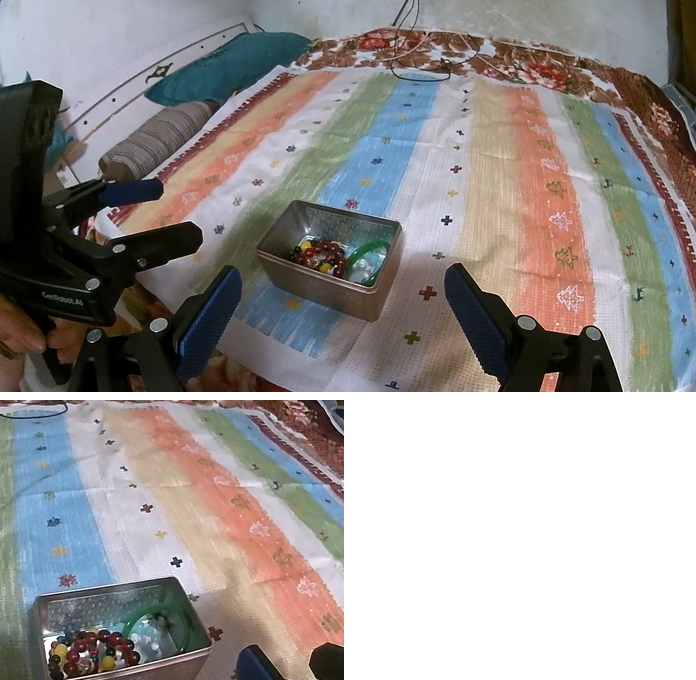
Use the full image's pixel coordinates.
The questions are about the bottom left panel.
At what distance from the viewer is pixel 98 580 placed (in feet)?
1.230

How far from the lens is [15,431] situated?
62.2 cm

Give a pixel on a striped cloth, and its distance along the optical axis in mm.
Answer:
(50,509), 453 mm

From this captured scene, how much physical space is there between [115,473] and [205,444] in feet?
0.956

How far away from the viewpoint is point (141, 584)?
1.012 ft

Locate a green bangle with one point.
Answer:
(157, 621)

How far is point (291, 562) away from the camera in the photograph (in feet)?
1.603

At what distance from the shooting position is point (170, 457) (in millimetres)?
649

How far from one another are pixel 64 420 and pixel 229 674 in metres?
0.656

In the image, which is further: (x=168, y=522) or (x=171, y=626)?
(x=168, y=522)

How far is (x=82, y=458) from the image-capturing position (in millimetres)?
578

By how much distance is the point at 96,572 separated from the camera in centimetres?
38.6

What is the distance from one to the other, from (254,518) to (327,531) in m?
0.172

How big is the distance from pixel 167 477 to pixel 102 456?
0.132 meters

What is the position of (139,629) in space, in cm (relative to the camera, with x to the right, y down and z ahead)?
(-3.4, 9.5, 33.0)

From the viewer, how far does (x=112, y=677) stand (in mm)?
224

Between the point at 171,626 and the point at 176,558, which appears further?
the point at 176,558

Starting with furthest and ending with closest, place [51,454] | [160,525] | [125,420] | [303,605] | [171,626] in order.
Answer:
[125,420], [51,454], [160,525], [303,605], [171,626]

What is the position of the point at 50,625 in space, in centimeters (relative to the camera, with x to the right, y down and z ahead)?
(-11.7, 8.4, 28.9)
